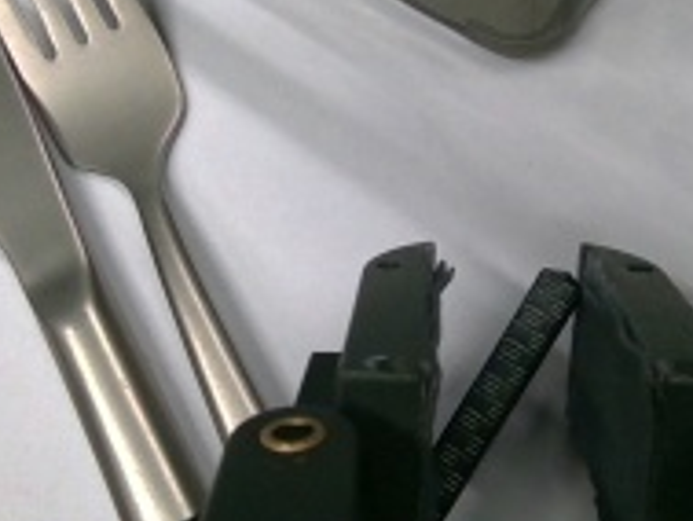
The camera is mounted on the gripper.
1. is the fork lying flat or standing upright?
the fork is lying flat on the white surface.
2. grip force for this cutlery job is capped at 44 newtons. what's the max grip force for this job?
44 newtons
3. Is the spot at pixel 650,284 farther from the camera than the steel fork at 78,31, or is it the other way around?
The steel fork at 78,31.
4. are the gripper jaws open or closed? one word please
open
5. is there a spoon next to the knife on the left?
no, the thing next to the knife is a fork.
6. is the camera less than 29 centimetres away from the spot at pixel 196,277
Yes.
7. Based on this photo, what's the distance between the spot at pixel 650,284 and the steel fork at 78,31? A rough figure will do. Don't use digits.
Eleven centimetres.
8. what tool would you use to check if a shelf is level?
a spirit level
